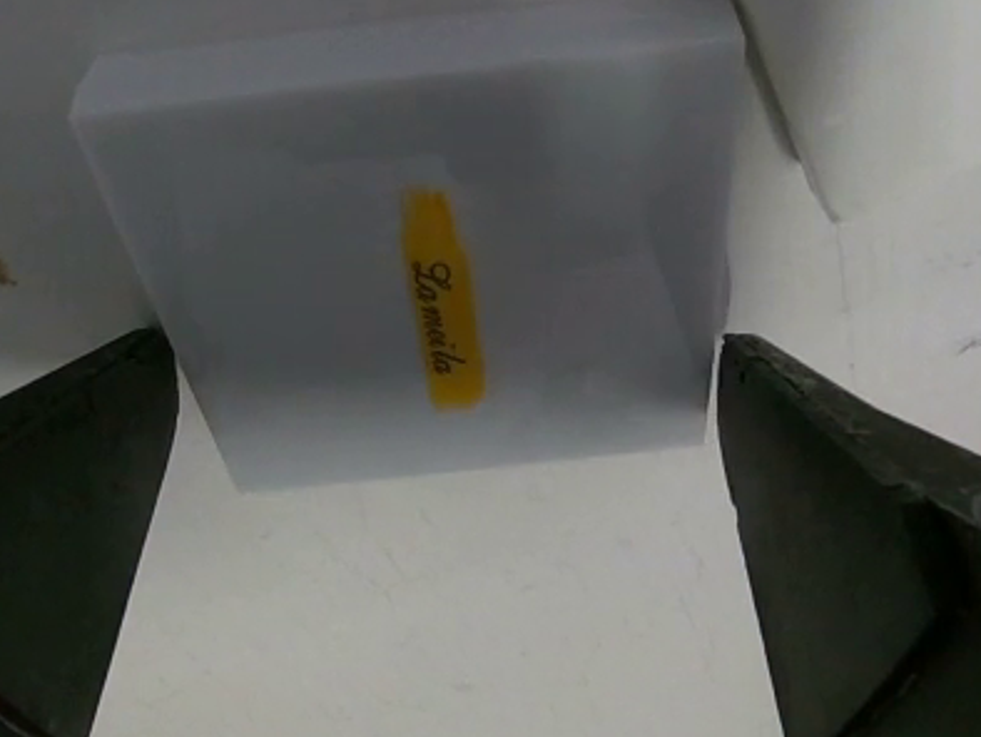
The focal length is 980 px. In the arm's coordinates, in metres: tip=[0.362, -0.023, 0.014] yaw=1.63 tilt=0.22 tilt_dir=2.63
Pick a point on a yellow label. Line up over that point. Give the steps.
Yellow label: pixel (431, 252)
Going straight down, the gripper lands at: (441, 353)
Offset right in the picture: about -0.001 m
Offset up in the picture: about 0.027 m
Picture right, in the arm's axes = (cos(yaw), sin(yaw)) = (cos(1.63), sin(1.63)) = (-0.059, 0.998)
Picture up, in the arm's axes = (-sin(yaw), cos(yaw)) = (-0.998, -0.059)
Move = offset right * picture right + offset up * picture up = -0.001 * (-0.059, 0.998) + 0.027 * (-0.998, -0.059) = (-0.027, -0.003) m
New position = tip + move = (0.362, -0.023) + (-0.027, -0.003) = (0.335, -0.026) m
Distance to move = sqrt((-0.027)^2 + (-0.003)^2) = 0.027 m
Lined up to begin with (within 0.02 m)? 0.027 >= 0.02, so no
